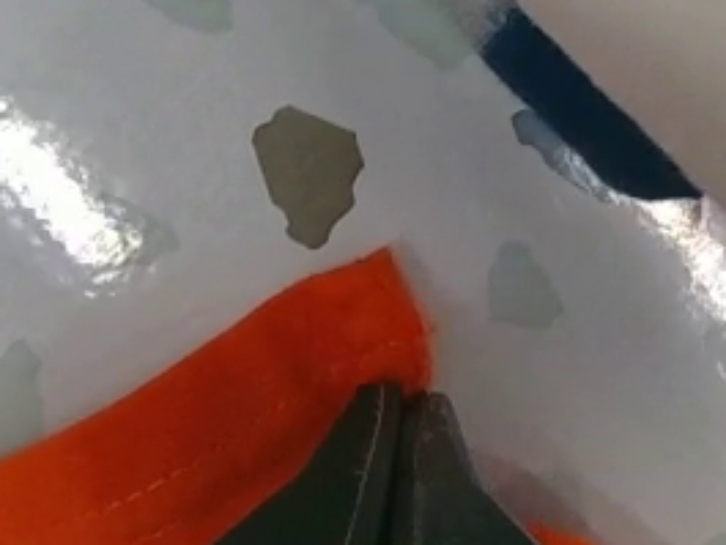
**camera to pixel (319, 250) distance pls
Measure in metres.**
around 0.154 metres

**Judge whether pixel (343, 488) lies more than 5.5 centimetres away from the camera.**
yes

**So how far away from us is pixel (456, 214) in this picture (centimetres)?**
around 15.1 centimetres

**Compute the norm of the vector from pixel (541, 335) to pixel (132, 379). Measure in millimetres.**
around 60 millimetres

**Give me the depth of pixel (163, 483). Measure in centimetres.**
around 16.1 centimetres

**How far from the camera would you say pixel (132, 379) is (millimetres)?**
around 161 millimetres

